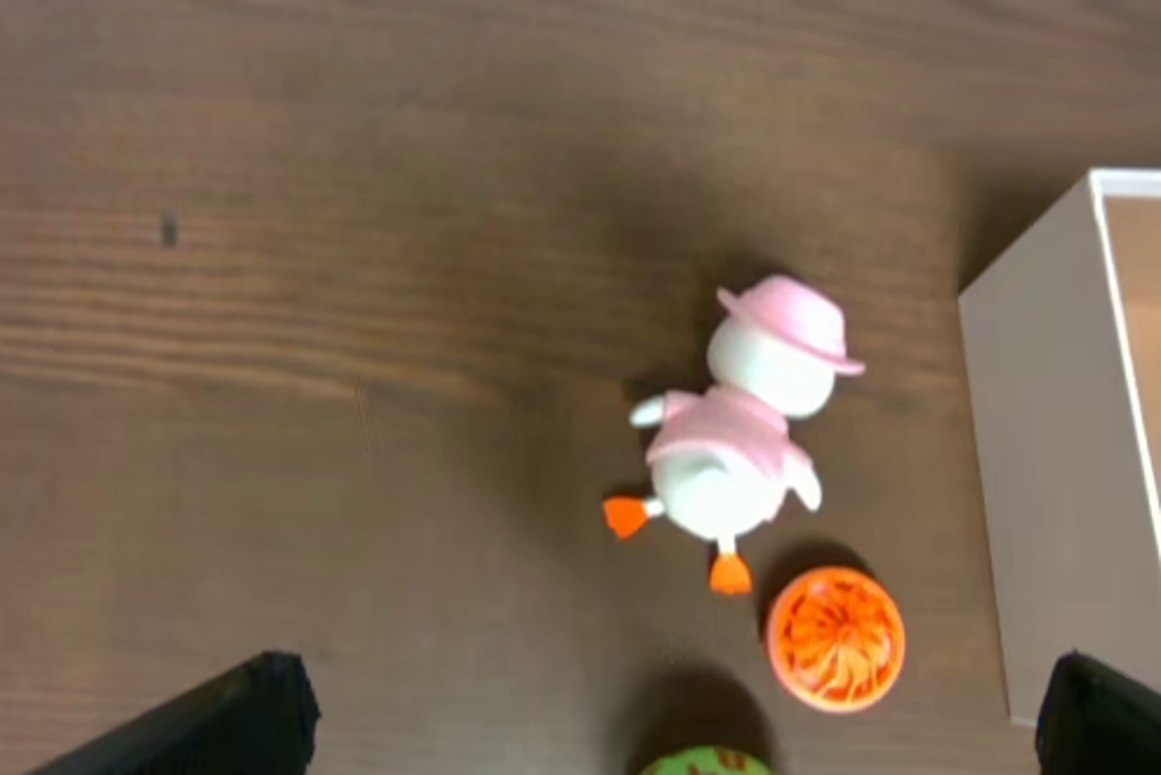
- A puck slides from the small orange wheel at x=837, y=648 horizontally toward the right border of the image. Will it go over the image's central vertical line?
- No
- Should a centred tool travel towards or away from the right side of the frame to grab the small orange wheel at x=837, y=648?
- Towards
